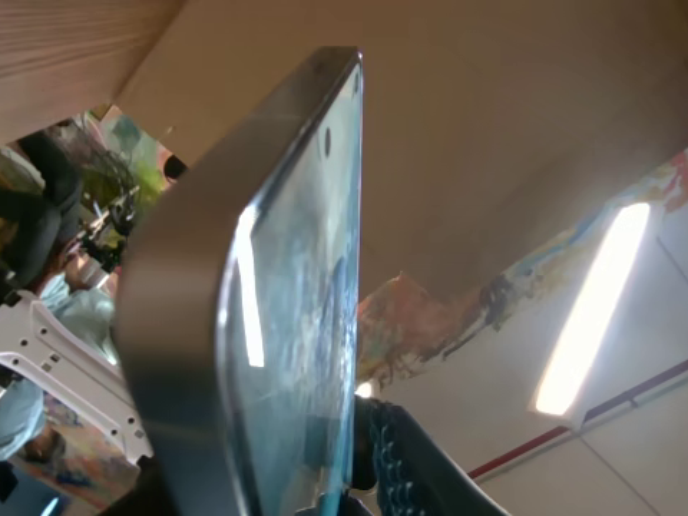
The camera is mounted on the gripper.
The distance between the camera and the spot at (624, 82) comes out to 76 cm.
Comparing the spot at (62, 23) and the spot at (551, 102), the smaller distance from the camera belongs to the spot at (62, 23).
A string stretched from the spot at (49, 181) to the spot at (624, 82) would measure 156 cm.
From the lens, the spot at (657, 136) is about 80 cm away.
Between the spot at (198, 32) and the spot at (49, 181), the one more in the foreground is the spot at (198, 32).
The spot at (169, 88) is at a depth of 83 cm.
